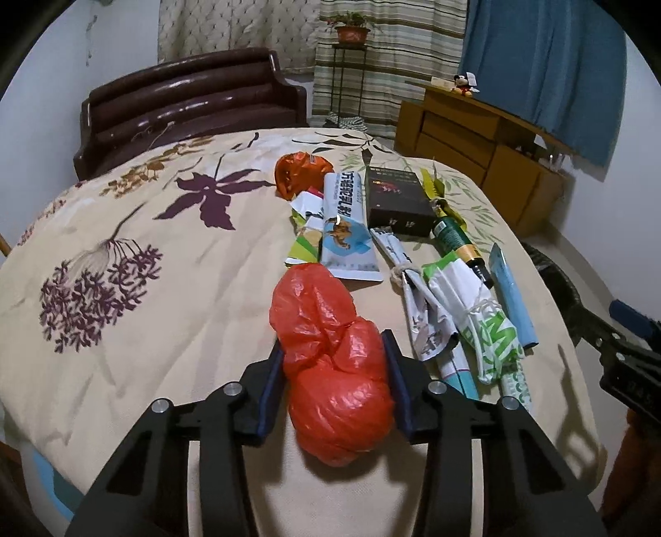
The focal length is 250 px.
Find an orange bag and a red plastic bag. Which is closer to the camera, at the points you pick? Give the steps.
Orange bag: at (299, 170), depth ≈ 21.2 cm
Red plastic bag: at (336, 370), depth ≈ 9.0 cm
Depths: 9.0 < 21.2
Closer to the camera: red plastic bag
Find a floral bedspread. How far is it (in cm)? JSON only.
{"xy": [136, 291], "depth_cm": 14.0}
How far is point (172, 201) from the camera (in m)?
0.218
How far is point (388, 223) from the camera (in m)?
0.198
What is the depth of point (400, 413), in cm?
7.2
